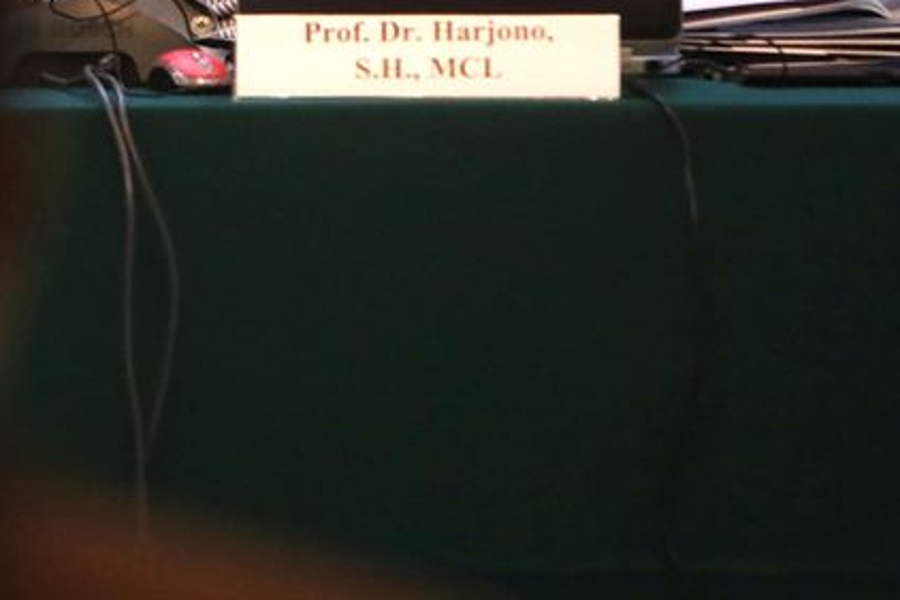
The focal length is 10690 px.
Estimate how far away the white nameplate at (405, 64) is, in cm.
852.7
